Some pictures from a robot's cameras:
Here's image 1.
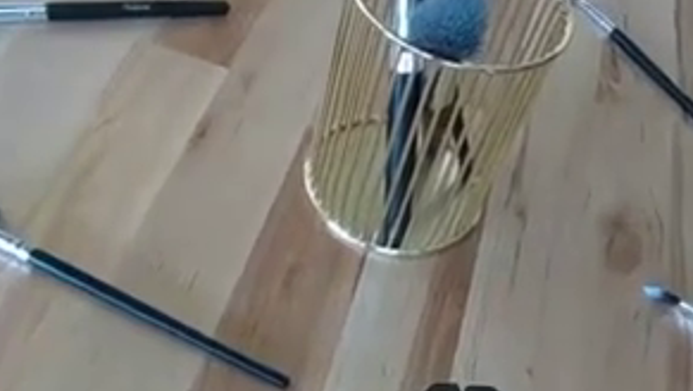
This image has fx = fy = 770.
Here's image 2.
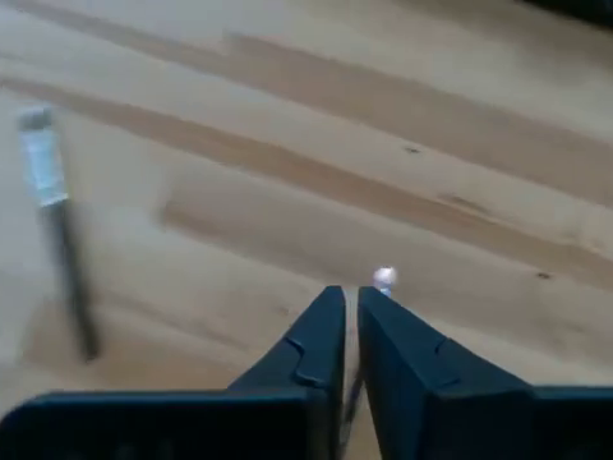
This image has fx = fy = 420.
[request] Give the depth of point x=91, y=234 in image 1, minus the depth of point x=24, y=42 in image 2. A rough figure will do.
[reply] 71 mm
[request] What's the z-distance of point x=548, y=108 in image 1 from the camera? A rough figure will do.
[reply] 398 mm
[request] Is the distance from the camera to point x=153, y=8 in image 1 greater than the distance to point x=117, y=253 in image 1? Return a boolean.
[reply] true
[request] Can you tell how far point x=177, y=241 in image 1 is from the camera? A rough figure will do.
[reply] 305 mm
